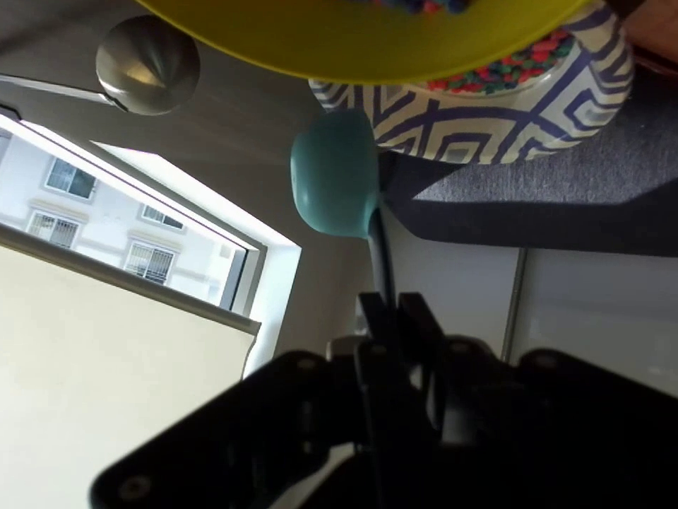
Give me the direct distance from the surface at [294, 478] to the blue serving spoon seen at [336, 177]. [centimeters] 11
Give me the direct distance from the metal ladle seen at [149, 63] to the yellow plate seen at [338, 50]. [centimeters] 17
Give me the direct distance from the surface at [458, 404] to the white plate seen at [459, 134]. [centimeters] 26
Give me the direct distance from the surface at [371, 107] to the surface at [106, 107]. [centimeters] 31
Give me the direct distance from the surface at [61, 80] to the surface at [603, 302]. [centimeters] 155
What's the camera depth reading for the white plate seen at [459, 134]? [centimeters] 35
